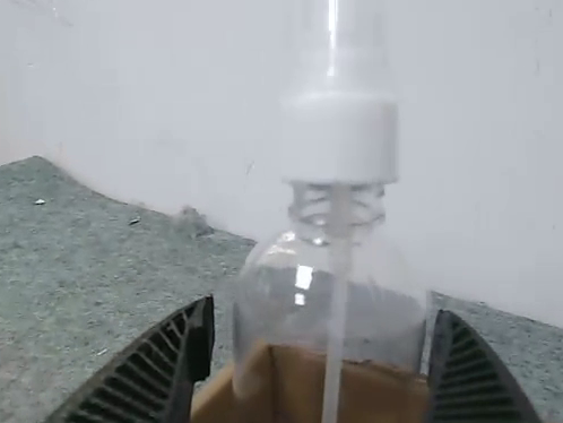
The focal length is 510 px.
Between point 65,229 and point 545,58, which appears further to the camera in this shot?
point 65,229

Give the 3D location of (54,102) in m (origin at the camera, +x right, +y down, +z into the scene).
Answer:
(-0.220, -0.106, 0.494)

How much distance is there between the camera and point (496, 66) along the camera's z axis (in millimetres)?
263

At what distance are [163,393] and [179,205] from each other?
335 mm

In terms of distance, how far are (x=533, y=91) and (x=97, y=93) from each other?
352 millimetres

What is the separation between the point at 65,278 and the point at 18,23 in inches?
12.67

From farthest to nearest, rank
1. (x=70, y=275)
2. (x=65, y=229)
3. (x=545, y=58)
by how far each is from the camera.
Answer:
(x=65, y=229) > (x=70, y=275) > (x=545, y=58)

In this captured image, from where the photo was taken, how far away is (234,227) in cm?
38.8

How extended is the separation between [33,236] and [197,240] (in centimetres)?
11.9

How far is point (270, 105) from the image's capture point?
1.141ft

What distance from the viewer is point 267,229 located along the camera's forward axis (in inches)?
14.62

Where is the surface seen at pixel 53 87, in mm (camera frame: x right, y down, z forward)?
(-219, -119, 491)

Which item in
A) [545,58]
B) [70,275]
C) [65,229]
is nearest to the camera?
[545,58]

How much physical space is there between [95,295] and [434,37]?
0.776 feet

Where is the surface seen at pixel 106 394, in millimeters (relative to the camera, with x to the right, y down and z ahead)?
(-30, 32, 88)

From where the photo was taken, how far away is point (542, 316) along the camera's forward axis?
277 millimetres

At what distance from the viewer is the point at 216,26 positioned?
0.360 meters

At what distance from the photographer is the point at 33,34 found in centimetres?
49.1

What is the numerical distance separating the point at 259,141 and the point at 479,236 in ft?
0.522

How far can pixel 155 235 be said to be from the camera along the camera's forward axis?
0.381m

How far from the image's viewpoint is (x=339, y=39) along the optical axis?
1.012ft

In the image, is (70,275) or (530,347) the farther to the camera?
(70,275)
